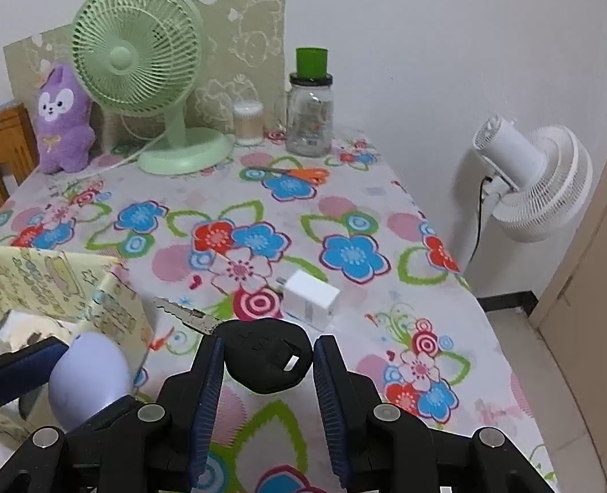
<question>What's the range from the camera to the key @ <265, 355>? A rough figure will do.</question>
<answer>approximately 12 centimetres</answer>
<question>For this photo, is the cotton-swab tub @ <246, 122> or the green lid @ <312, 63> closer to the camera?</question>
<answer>the green lid</answer>
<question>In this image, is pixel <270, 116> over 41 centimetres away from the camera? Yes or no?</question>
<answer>yes</answer>
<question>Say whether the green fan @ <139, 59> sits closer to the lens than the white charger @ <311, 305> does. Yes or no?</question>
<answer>no</answer>
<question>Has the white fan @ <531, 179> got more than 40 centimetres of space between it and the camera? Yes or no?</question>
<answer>yes</answer>
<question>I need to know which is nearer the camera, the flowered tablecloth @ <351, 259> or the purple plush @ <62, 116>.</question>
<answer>the flowered tablecloth</answer>
